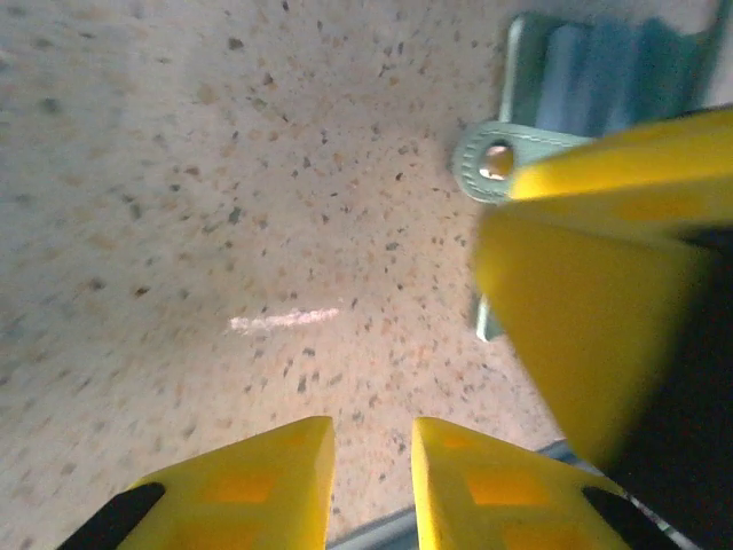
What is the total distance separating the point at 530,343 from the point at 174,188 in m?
0.075

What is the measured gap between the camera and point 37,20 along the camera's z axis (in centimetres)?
7.2

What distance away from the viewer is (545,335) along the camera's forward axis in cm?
6.4

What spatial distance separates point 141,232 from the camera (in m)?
0.091

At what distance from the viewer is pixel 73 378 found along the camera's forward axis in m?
0.093

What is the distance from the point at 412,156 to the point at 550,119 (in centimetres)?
4.9

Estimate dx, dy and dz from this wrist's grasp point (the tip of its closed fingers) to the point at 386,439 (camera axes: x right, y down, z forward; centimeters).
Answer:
(0.6, 2.5, 6.6)

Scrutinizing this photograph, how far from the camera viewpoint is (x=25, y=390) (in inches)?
3.49

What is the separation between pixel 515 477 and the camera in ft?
0.224

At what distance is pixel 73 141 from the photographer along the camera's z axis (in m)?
0.080

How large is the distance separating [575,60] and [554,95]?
1.1cm

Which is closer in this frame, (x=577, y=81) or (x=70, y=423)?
(x=70, y=423)

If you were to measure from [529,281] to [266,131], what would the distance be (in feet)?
0.214

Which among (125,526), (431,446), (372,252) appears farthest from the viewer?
(372,252)

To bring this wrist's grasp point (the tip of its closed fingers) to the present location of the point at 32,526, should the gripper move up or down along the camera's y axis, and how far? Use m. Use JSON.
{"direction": "down", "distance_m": 0.022}

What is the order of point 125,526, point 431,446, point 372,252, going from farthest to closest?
point 372,252 → point 431,446 → point 125,526

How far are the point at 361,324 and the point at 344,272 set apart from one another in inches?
0.76

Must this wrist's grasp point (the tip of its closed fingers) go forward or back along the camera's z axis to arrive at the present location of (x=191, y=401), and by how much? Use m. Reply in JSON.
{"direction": "forward", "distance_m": 0.017}

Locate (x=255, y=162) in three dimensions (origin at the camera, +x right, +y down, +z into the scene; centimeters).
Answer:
(-2.5, -2.5, 10.0)

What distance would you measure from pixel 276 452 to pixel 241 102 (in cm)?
6.9

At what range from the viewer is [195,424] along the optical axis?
11.3cm

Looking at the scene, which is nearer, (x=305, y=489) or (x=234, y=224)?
(x=305, y=489)

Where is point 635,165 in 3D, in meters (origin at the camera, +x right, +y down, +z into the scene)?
(0.044, -0.018, 0.073)

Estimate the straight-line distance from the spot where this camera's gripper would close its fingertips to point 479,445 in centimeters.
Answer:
2.6

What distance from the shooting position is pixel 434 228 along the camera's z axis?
0.137 m

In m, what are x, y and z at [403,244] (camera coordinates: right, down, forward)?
(0.011, -0.009, 0.133)
